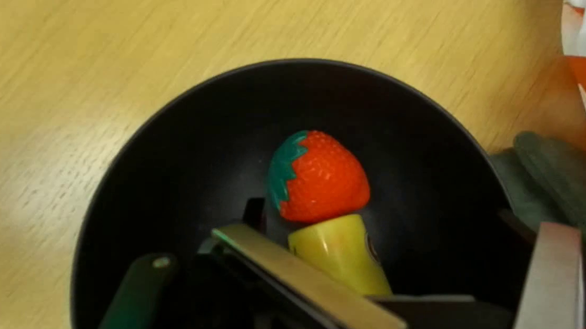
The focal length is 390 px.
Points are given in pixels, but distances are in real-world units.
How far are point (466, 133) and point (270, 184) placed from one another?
9.2 cm

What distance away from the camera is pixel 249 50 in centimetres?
21.9

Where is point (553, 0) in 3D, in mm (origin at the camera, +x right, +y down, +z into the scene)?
(156, -99, 229)

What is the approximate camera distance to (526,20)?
0.745 feet

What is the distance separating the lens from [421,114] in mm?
164

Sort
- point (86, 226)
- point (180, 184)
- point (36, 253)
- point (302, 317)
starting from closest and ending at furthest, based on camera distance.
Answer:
point (302, 317) → point (86, 226) → point (180, 184) → point (36, 253)

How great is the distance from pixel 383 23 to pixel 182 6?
11.6 centimetres

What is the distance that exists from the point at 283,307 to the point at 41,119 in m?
0.190

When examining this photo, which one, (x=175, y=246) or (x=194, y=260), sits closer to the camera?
(x=194, y=260)

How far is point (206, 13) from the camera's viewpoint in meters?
0.220

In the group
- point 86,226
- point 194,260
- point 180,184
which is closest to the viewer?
point 194,260

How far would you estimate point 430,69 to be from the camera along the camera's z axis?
8.75 inches

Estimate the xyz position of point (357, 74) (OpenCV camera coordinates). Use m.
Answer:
(0.026, -0.036, 0.153)

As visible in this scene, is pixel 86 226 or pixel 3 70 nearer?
pixel 86 226

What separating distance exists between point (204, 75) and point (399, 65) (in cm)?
11.2

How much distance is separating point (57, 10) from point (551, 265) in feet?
0.840

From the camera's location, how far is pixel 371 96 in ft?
0.545

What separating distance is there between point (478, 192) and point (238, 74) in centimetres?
11.3

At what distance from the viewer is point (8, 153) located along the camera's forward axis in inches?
8.18

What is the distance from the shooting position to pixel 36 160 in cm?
20.8

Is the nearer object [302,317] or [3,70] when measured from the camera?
[302,317]

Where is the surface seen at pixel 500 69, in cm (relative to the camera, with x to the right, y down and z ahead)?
(12.1, -5.6, 22.4)

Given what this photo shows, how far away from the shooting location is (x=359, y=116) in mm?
183
